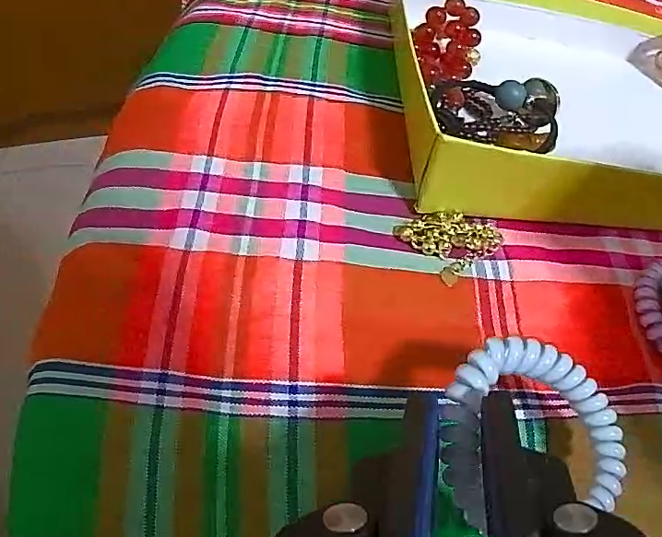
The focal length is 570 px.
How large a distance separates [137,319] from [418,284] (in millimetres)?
88

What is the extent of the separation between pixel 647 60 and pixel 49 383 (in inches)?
13.41

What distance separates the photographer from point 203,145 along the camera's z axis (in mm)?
206

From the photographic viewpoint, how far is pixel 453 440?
12.0 centimetres

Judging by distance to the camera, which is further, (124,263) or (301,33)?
(301,33)

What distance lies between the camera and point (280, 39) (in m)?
0.26

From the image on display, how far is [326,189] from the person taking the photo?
0.20 meters

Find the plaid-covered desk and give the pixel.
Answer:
[286,279]

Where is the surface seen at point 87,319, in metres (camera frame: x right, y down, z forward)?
(-0.074, 0.015, 0.159)

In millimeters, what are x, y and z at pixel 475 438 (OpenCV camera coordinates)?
(31, 38, 119)

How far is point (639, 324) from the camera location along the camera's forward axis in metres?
0.18

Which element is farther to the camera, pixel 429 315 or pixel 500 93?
pixel 500 93

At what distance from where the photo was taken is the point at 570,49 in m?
0.29

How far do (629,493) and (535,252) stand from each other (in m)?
0.09

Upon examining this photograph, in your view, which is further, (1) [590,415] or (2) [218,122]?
(2) [218,122]

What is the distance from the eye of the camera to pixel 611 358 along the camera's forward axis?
167mm

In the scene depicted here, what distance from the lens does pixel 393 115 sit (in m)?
0.23

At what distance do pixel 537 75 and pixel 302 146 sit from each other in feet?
0.45

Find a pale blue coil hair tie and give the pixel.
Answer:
(544,408)
